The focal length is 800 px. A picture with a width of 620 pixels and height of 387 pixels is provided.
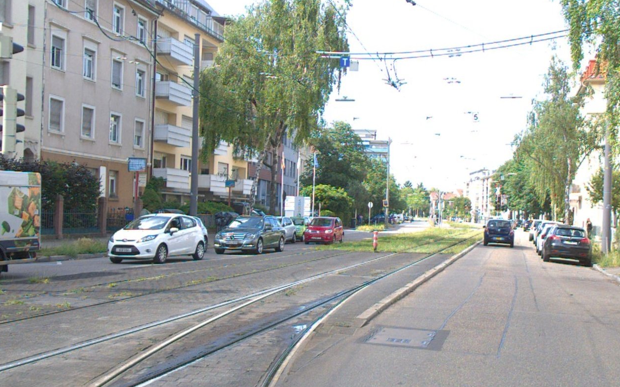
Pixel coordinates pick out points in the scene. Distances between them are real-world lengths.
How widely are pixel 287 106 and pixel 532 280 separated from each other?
77.5 feet

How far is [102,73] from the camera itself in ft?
156

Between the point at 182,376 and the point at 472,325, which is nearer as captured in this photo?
the point at 182,376

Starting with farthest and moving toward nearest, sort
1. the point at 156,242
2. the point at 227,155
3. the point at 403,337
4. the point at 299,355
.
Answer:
the point at 227,155
the point at 156,242
the point at 403,337
the point at 299,355

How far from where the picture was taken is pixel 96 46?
4685 cm

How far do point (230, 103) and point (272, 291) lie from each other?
28461 mm

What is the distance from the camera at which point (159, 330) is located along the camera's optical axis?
994cm

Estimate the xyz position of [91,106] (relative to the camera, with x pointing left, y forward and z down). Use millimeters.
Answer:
(12604, 46377, -4816)

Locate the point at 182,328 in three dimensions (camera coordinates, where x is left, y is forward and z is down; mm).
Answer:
(1628, 10195, 1648)

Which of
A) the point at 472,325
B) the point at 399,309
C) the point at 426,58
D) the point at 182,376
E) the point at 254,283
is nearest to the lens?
the point at 182,376

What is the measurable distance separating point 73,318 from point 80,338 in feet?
5.84

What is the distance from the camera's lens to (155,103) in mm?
54602

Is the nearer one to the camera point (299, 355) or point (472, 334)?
point (299, 355)

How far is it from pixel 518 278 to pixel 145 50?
37.6m

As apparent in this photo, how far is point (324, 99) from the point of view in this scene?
47.8 meters

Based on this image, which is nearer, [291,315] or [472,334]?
[472,334]

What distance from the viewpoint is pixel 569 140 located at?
2199 inches

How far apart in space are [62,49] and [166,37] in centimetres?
1446

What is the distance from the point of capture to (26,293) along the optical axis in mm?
13701

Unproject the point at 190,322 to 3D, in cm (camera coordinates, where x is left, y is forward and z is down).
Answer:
(162, 1090, 168)

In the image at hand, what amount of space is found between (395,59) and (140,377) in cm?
2107

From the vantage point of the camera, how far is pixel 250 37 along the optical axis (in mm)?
43864

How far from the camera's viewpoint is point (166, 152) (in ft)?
186
